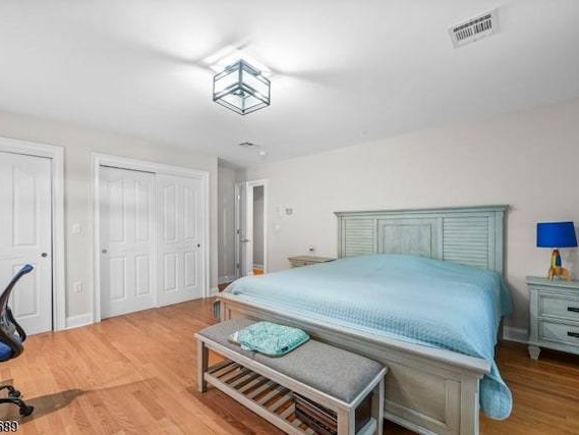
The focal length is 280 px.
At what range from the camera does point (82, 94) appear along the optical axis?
245 cm

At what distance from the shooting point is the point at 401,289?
2.08 m

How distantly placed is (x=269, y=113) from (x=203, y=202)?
7.09 feet

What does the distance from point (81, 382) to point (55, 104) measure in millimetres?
2500

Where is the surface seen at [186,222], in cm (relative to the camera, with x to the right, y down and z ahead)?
(-161, 8, 432)

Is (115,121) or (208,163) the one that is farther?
(208,163)

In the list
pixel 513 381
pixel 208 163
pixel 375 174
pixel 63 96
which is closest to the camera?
pixel 513 381

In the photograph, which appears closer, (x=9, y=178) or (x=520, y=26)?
(x=520, y=26)

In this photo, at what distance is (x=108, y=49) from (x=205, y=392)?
96.5 inches

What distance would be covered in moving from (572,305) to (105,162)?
5.05 meters

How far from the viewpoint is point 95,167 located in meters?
3.40

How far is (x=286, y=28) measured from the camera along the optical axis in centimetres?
165

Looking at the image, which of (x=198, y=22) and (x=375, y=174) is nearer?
(x=198, y=22)

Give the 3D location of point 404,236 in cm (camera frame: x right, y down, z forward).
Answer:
(144, 24, 346)

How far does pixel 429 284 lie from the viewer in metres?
2.25

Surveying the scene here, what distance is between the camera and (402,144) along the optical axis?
11.8 ft

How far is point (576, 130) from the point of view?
8.42ft

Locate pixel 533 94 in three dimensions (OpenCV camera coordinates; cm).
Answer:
(218, -110, 247)

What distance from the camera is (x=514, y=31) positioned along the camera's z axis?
1.67m

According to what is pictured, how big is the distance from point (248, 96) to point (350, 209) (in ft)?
7.79

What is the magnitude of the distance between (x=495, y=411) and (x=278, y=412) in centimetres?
118

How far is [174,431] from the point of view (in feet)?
5.27

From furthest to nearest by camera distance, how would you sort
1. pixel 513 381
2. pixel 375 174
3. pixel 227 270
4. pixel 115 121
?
pixel 227 270, pixel 375 174, pixel 115 121, pixel 513 381
